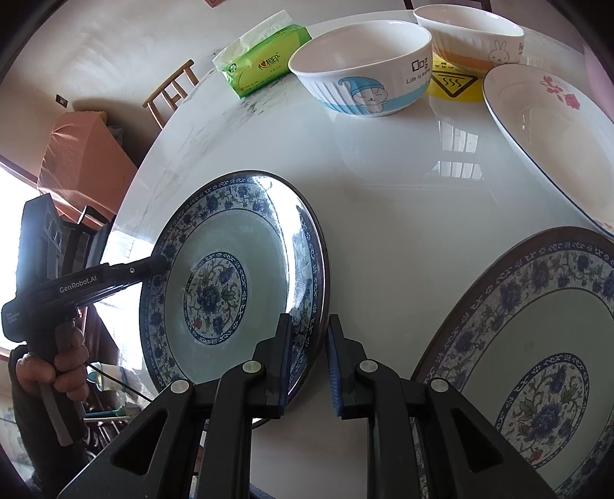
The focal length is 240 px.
Q1. Can you tell if the bowl at (x=365, y=73) is more than 6 cm away from the camera? (yes/no)
A1. yes

Q2. Quick one: depth of point (x=450, y=136)? A rough figure will do.
A2. approximately 13 cm

Q3. So which is further, point (x=432, y=130) or point (x=309, y=349)?
A3. point (x=432, y=130)

